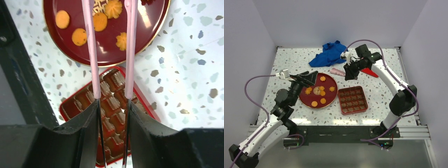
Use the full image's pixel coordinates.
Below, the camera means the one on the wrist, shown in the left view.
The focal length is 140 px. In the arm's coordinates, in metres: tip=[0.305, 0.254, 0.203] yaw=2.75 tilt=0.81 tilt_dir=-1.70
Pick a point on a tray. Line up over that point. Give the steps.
Tray: at (112, 105)
Where the gripper would land: (132, 87)
Gap right in the image: about -0.053 m
Gap up in the image: about -0.049 m
Image right, in the arm's axes = (cos(yaw), sin(yaw)) = (cos(2.75), sin(2.75)) = (-0.924, 0.382)
Image up, in the arm's axes = (-sin(yaw), cos(yaw)) = (-0.382, -0.924)
Move = gap right * image right + gap up * image up = -0.053 * (-0.924, 0.382) + (-0.049) * (-0.382, -0.924) = (0.068, 0.025) m
Target = tip + move = (0.305, 0.254) + (0.068, 0.025) = (0.373, 0.279) m
Length of the move = sqrt(0.068^2 + 0.025^2) = 0.072 m
Lined up already (within 0.02 m)? 0.072 >= 0.02, so no
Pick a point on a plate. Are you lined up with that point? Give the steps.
Plate: at (105, 56)
Where the gripper would land: (132, 87)
Gap right in the image: about -0.074 m
Gap up in the image: about 0.071 m
Image right, in the arm's axes = (cos(yaw), sin(yaw)) = (cos(2.75), sin(2.75)) = (-0.924, 0.382)
Image up, in the arm's axes = (-sin(yaw), cos(yaw)) = (-0.382, -0.924)
Move = gap right * image right + gap up * image up = -0.074 * (-0.924, 0.382) + 0.071 * (-0.382, -0.924) = (0.041, -0.094) m
Target = tip + move = (0.305, 0.254) + (0.041, -0.094) = (0.346, 0.160) m
Length of the move = sqrt(0.041^2 + (-0.094)^2) = 0.103 m
Lined up (within 0.02 m)? 0.103 >= 0.02, so no
